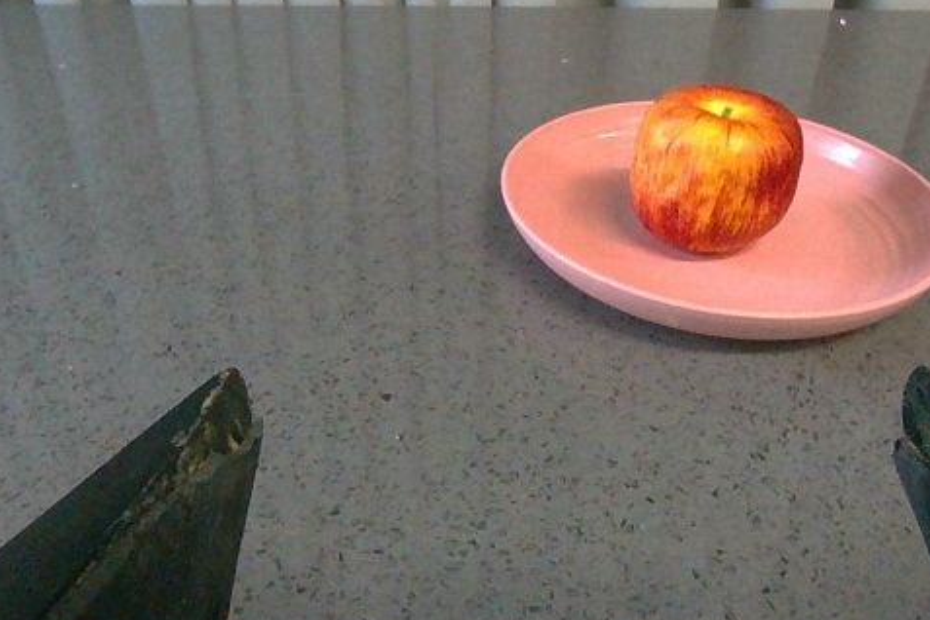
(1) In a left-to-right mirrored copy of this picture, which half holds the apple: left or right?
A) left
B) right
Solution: A
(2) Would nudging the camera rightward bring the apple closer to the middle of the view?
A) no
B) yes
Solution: B
